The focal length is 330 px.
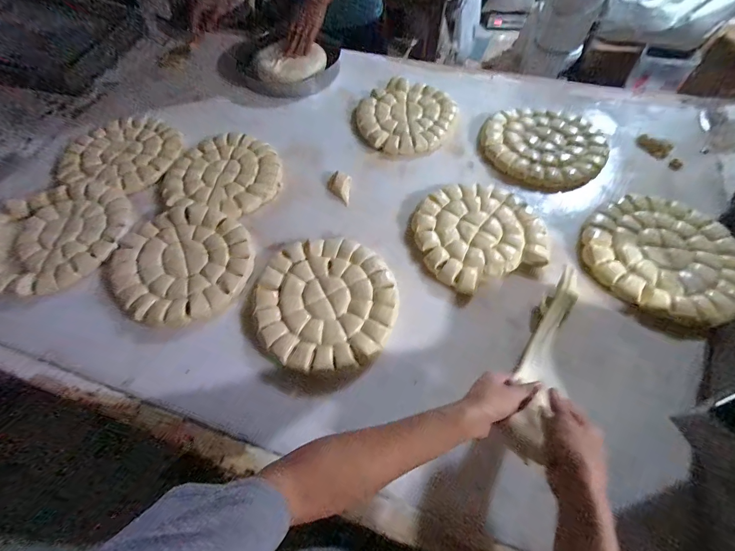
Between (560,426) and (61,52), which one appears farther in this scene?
(61,52)

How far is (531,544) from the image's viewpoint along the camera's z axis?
17.84 inches

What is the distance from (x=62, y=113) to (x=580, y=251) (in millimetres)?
1424

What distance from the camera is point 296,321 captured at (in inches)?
23.47

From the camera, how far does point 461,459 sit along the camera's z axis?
0.502m

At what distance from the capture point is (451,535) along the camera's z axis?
46.0cm

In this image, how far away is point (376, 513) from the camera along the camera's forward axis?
47.2 cm

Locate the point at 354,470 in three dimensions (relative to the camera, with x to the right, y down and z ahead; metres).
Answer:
(-0.014, 0.213, 0.360)

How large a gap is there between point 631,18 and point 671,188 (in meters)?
1.751

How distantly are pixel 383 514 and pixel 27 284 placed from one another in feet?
2.533

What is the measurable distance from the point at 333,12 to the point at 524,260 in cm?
93.9

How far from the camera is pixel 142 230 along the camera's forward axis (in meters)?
0.680

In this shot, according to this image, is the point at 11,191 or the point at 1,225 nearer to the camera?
the point at 1,225

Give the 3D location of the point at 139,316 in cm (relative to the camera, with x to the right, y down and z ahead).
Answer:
(-42.1, 7.5, 61.1)

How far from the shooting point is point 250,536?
0.277 metres

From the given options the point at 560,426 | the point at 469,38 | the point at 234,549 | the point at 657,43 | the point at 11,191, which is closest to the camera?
the point at 234,549

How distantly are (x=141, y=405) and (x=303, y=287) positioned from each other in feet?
1.072

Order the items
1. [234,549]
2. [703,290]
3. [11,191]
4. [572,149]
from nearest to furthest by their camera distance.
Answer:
[234,549]
[703,290]
[572,149]
[11,191]

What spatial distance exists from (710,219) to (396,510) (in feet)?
2.700

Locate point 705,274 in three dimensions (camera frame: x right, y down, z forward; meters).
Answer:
(0.640, -0.002, 0.625)

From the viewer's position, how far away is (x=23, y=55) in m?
0.740

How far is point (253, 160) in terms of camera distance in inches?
31.79

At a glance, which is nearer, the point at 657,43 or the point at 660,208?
the point at 660,208
